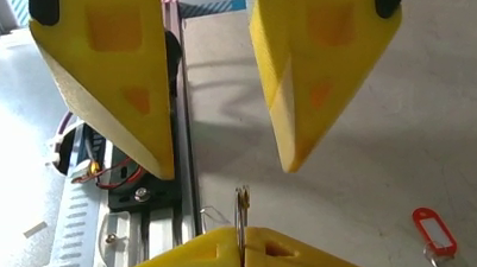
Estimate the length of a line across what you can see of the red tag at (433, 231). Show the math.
Physical size ≈ 4.6 cm
Opposite edges: (419, 207), (449, 256)
Apparent size = √((449 − 419)² + (256 − 207)²) = 57 px
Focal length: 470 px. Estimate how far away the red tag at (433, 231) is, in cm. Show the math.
Distance from the camera = focal length × physical size / apparent size = 470 × 4.6 / 57 = 37.9 cm
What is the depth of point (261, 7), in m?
0.136
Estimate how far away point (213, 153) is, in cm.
49.1
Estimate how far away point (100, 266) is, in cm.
39.8
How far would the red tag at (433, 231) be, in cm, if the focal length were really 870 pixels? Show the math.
Distance from the camera = focal length × physical size / apparent size = 870 × 4.6 / 57 = 70.2 cm
